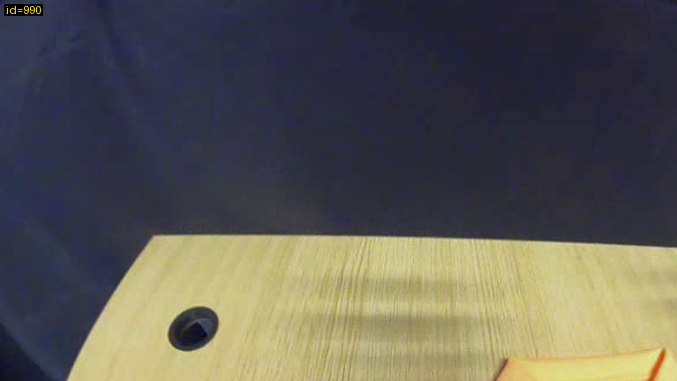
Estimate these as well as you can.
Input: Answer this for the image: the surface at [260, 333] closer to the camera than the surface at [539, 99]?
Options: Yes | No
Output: No
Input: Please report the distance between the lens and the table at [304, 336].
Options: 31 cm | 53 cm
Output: 31 cm
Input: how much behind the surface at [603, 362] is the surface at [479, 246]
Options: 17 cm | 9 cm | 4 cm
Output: 17 cm
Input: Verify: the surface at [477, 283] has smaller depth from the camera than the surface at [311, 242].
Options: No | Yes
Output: Yes
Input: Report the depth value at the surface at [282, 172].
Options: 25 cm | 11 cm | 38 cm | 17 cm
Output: 38 cm
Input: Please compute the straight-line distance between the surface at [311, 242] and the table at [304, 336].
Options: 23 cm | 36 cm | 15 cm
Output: 15 cm
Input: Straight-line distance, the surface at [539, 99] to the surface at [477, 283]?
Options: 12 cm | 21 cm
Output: 21 cm
